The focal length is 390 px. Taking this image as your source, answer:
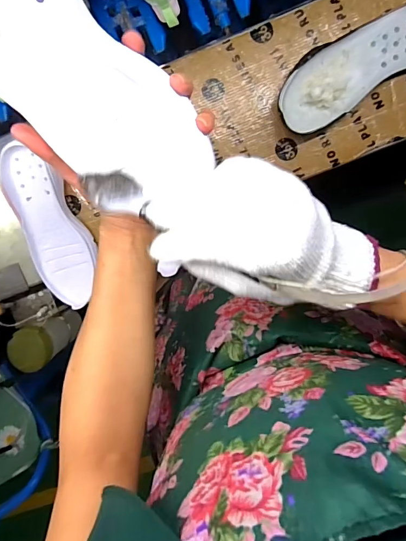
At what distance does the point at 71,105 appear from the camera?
0.256 m

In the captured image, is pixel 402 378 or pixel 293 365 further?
pixel 293 365

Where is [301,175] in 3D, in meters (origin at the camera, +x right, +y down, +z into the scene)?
(0.150, -0.147, 0.580)

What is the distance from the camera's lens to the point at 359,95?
0.516m

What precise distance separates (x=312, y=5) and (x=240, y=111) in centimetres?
17.6

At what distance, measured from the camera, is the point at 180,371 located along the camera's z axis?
0.430 meters

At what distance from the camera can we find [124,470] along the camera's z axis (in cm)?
36.0

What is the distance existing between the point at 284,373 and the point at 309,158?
378 mm

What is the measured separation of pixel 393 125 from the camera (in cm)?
54.8

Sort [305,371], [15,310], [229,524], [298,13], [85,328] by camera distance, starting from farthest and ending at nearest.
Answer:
[15,310]
[298,13]
[85,328]
[305,371]
[229,524]

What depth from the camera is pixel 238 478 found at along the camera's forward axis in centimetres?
21.9

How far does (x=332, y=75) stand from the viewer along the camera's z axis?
0.511 meters

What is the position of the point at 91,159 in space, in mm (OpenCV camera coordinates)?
(-84, -85, 288)

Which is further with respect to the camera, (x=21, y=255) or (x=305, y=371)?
(x=21, y=255)

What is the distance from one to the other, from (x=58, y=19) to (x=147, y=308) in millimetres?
238

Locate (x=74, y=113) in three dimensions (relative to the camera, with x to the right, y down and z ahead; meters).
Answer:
(-0.090, -0.110, 0.261)

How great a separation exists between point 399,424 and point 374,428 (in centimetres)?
1.3

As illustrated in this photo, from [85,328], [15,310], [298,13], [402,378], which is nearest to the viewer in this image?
[402,378]

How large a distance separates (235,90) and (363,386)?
1.464 feet

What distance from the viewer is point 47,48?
0.223 m

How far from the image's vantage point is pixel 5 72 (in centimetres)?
22.0

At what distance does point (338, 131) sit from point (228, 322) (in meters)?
0.348

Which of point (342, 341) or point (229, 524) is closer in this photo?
point (229, 524)
